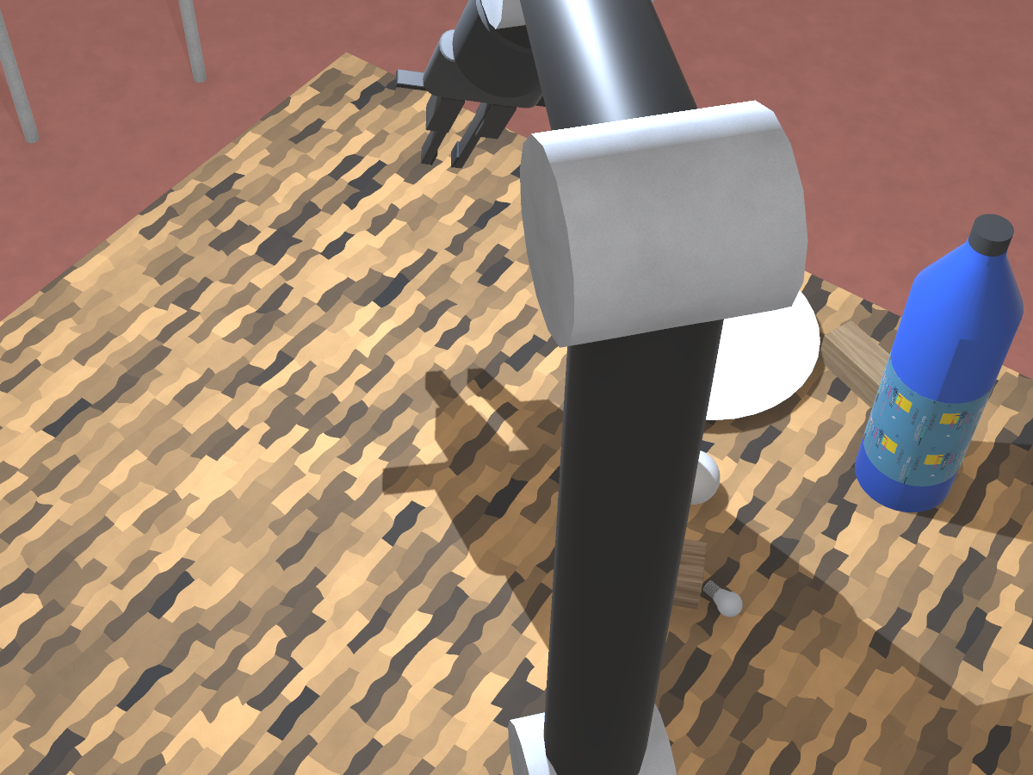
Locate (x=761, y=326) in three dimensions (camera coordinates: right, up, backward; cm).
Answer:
(24.3, 6.0, -144.5)

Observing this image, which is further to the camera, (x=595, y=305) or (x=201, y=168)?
(x=201, y=168)

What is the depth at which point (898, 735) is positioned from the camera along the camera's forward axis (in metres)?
1.168

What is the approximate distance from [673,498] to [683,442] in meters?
0.043

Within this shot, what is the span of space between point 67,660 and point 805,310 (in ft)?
2.496

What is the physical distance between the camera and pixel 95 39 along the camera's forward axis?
325.1 centimetres

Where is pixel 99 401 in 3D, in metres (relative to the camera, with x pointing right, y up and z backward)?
(-0.394, -0.013, -1.375)

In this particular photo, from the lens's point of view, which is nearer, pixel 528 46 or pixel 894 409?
pixel 528 46

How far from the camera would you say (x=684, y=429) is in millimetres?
661

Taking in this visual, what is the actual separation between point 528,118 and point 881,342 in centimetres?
177.4

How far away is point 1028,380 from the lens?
141.2 centimetres

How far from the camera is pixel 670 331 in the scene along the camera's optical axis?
60.2 cm

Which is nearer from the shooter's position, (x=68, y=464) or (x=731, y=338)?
(x=68, y=464)

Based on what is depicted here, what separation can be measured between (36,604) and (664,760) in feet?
1.904

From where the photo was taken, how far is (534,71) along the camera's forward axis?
0.955m

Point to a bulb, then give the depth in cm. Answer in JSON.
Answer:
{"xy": [724, 599], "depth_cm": 122.4}

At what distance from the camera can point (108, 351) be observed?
55.73 inches

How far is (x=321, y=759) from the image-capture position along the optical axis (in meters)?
1.147
